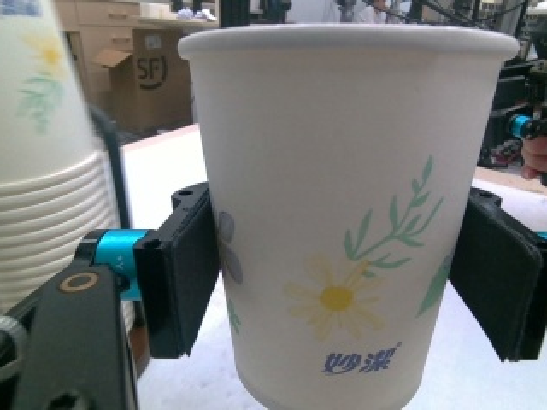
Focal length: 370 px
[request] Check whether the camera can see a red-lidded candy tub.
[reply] Nope.
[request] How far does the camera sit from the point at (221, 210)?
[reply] 8.3 cm.
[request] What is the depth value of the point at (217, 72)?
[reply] 6.8 cm.
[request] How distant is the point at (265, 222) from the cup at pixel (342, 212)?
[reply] 1.6 cm.
